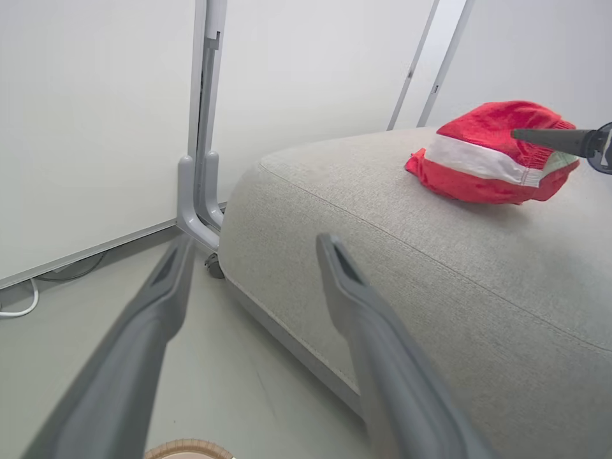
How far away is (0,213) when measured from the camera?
1.423 ft

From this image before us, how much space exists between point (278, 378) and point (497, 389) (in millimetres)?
356

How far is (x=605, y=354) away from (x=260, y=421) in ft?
1.44

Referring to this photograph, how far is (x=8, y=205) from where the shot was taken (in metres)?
0.44

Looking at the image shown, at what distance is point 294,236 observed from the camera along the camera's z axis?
445mm

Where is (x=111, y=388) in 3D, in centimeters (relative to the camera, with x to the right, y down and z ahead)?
(-3.7, 3.0, 5.5)

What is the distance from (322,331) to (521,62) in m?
1.32

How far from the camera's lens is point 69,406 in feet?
0.17

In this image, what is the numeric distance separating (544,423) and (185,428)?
44.5cm

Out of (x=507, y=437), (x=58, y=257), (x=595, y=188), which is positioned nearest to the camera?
(x=507, y=437)

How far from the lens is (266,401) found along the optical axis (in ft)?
1.72

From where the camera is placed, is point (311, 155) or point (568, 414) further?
point (311, 155)

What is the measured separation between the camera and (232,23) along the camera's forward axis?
2.046 feet

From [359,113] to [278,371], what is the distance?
3.401 feet

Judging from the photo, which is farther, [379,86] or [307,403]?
[379,86]

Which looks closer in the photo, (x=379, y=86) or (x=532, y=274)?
(x=532, y=274)

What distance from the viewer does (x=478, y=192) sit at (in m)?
0.41

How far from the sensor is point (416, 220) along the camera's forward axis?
1.301 feet

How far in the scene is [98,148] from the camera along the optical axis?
0.52 meters

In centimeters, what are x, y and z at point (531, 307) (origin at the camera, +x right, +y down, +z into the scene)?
(21.7, 7.5, 32.3)

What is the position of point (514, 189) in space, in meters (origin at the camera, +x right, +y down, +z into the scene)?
(0.241, -0.047, 0.384)

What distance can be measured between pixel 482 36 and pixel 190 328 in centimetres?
148.2

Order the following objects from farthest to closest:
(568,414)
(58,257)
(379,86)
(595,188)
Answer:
(379,86) > (595,188) > (58,257) > (568,414)
